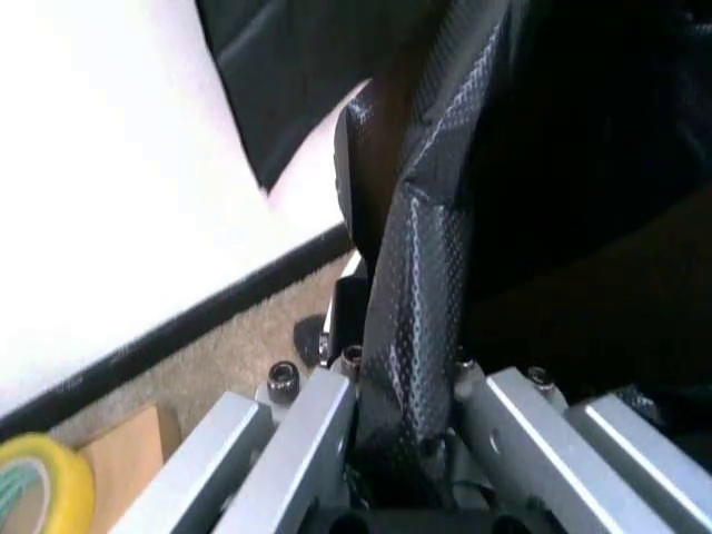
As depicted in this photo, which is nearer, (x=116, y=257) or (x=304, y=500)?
(x=304, y=500)

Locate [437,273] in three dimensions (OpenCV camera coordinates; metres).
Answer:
(0.019, 0.001, 0.083)

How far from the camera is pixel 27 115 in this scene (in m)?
0.287

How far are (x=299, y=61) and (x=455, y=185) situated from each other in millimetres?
289

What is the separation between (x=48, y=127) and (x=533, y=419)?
15.24 inches

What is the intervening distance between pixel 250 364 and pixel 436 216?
469 mm

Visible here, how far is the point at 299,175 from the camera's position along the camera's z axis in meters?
0.461

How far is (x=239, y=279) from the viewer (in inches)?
20.33

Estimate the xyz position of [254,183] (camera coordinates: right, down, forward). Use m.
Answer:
(-0.120, -0.079, 0.433)

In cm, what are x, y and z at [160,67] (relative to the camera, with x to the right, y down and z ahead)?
(-17.0, -13.4, 31.3)

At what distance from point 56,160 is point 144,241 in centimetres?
10.4

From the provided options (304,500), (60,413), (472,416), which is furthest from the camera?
(60,413)

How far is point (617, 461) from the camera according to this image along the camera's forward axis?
0.224 ft

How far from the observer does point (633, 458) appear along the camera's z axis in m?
0.066

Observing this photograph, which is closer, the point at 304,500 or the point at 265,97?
the point at 304,500

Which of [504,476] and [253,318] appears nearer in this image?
[504,476]

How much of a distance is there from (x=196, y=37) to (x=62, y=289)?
25.7 centimetres

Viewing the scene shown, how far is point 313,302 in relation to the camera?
0.553m

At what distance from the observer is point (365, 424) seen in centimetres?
8.3

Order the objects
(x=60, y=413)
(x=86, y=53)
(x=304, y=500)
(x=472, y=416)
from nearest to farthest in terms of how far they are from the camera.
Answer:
(x=304, y=500) → (x=472, y=416) → (x=86, y=53) → (x=60, y=413)

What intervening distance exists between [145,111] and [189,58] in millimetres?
56

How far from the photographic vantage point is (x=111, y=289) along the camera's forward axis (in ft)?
1.363

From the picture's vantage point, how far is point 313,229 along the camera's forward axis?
53.2 centimetres
